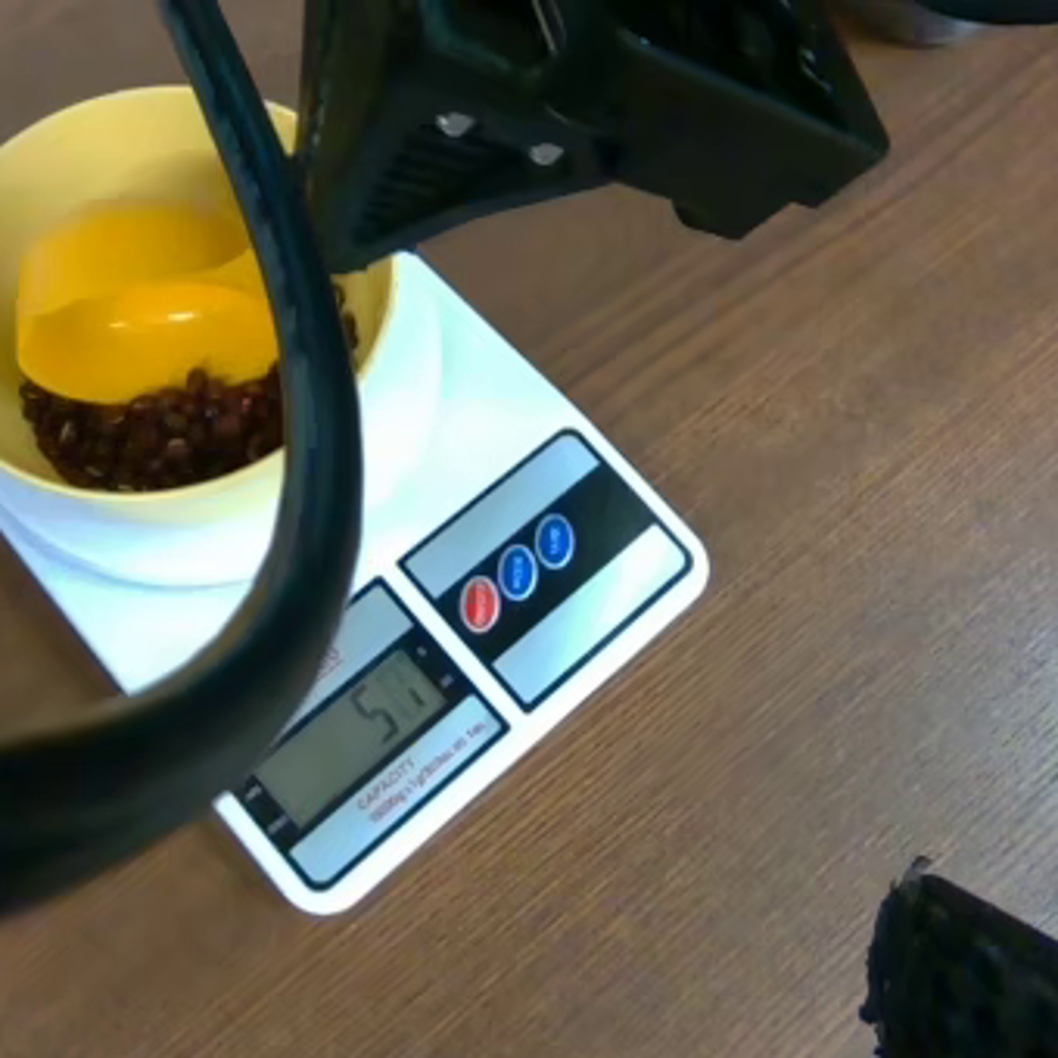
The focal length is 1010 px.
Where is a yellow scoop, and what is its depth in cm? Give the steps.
Position in the image: (144, 309)
Edge pixels: (119, 204), (154, 387)
Size in pixels = √((154 − 119)² + (387 − 204)²) = 186 px
True size ≈ 4.4 cm
Depth = focal length × true size / size in pixels = 1010 × 4.4 / 186 = 23.9 cm
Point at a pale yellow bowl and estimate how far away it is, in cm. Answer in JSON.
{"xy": [122, 144], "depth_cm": 27.3}
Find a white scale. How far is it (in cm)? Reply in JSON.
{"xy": [530, 571], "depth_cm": 28.8}
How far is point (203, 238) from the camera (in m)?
0.232
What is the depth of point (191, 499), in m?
0.232
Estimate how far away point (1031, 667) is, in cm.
29.7
